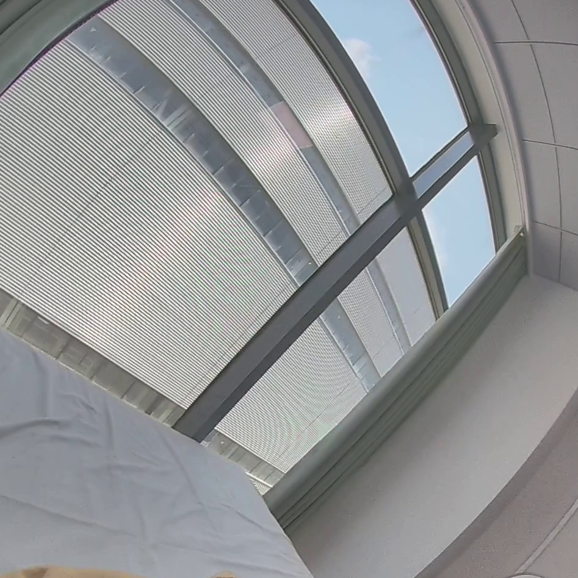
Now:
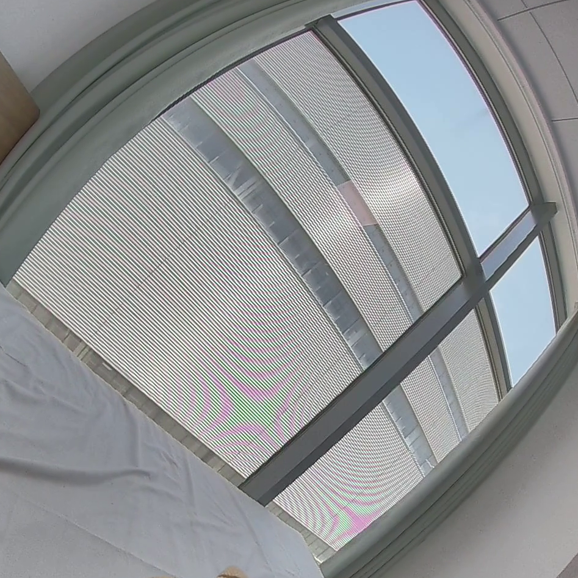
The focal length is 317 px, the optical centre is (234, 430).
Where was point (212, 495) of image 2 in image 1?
[136, 436]
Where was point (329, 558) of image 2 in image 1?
[275, 484]
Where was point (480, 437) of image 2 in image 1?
[418, 356]
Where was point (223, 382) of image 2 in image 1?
[141, 319]
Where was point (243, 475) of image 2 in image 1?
[182, 405]
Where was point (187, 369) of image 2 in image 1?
[101, 309]
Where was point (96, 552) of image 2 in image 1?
out of view
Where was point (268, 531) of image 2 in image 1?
[202, 466]
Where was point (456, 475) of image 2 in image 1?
[394, 396]
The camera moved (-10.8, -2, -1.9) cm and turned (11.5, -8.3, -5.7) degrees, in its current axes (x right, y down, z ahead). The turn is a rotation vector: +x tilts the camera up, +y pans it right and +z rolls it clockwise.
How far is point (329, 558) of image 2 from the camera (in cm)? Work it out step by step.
Match in image 1: (275, 484)
Lens distortion: too large to triangulate
Depth ≈ 179.8 cm
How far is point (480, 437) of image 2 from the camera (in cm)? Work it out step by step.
Match in image 1: (418, 356)
Lens distortion: too large to triangulate
Depth ≈ 160.6 cm
